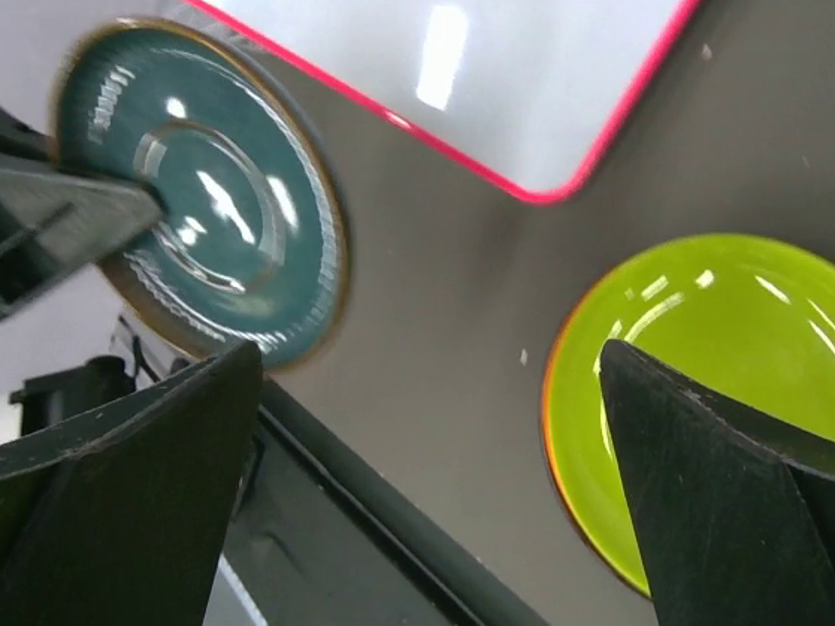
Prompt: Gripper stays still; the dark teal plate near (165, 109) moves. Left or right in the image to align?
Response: right

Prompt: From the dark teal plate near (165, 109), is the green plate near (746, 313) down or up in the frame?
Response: down

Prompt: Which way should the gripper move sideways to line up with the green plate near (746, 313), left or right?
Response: right

